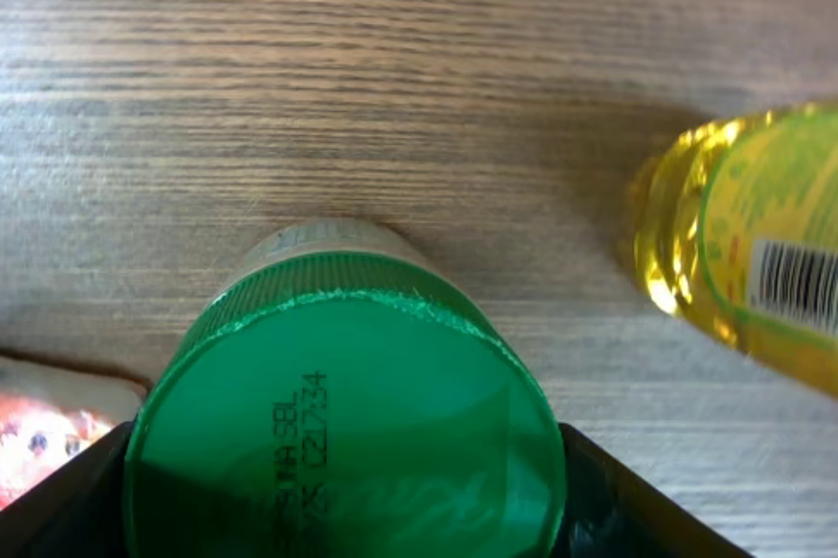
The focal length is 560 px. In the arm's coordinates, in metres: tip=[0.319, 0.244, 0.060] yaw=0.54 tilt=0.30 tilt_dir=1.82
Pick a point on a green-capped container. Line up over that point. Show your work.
Green-capped container: at (348, 429)
Where the gripper would land: (347, 451)
Offset right in the picture ~ -0.001 m
Offset up in the picture ~ 0.011 m
Picture right, in the arm's axes = (cos(yaw), sin(yaw)) = (cos(0.54), sin(0.54)) = (0.858, 0.514)
Picture up, in the arm's axes = (-sin(yaw), cos(yaw)) = (-0.514, 0.858)
Move = offset right * picture right + offset up * picture up = -0.001 * (0.858, 0.514) + 0.011 * (-0.514, 0.858) = (-0.007, 0.009) m
Target = tip + move = (0.319, 0.244) + (-0.007, 0.009) = (0.312, 0.253) m
Length of the move = sqrt((-0.007)**2 + 0.009**2) = 0.011 m
Already lined up (within 0.02 m)? 0.011 < 0.02, so yes
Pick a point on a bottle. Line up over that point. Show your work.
Bottle: at (771, 197)
Where the gripper would land: (347, 451)
Offset right in the picture ~ 0.094 m
Offset up in the picture ~ 0.042 m
Picture right, in the arm's axes = (cos(yaw), sin(yaw)) = (cos(0.54), sin(0.54)) = (0.858, 0.514)
Picture up, in the arm's axes = (-sin(yaw), cos(yaw)) = (-0.514, 0.858)
Move = offset right * picture right + offset up * picture up = 0.094 * (0.858, 0.514) + 0.042 * (-0.514, 0.858) = (0.059, 0.084) m
Target = tip + move = (0.319, 0.244) + (0.059, 0.084) = (0.378, 0.328) m
Length of the move = sqrt(0.059**2 + 0.084**2) = 0.103 m
Already lined up (within 0.02 m)? 0.103 >= 0.02, so no
